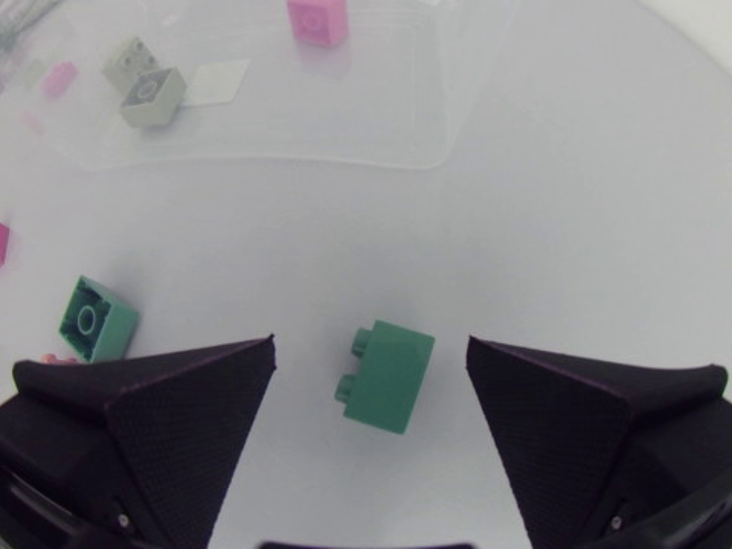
Let's figure out how wide the green brick is. (in inches) Just the number. -> 0.8
Give me the depth of the green brick. (in inches) Just the number. -> 3.9
